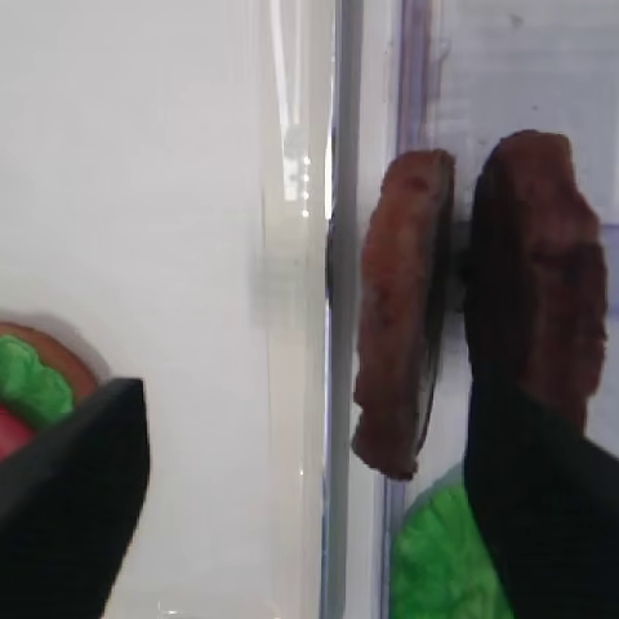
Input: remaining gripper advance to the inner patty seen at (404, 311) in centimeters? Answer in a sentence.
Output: In the gripper's forward direction, the gap from the tips to the inner patty seen at (404, 311) measures 2.6 cm.
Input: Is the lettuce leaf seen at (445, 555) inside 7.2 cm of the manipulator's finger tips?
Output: no
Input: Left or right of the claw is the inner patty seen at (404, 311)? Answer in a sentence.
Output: The inner patty seen at (404, 311) is positioned to the gripper's right.
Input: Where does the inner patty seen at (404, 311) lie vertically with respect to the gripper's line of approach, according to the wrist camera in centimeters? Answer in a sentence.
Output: The tool-frame vertical offset from the gripper line to the inner patty seen at (404, 311) comes out to 1.1 cm up.
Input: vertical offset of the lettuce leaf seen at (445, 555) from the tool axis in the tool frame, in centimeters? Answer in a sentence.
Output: The up/down offset of the lettuce leaf seen at (445, 555) from the tool axis, in the tool frame, is 10.9 cm down.
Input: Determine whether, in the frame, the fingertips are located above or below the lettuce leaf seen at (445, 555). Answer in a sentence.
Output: In the frame, the fingertips are above the lettuce leaf seen at (445, 555).
